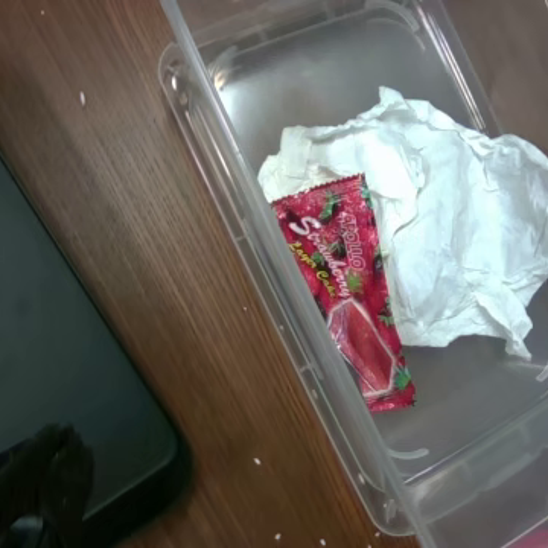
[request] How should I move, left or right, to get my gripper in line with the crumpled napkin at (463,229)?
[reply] The answer is right.
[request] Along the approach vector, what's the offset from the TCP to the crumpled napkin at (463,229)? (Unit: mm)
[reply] 216 mm from the fingertips.
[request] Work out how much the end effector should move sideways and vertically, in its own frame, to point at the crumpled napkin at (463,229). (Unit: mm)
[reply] Shift 84 mm to the right and 36 mm down.
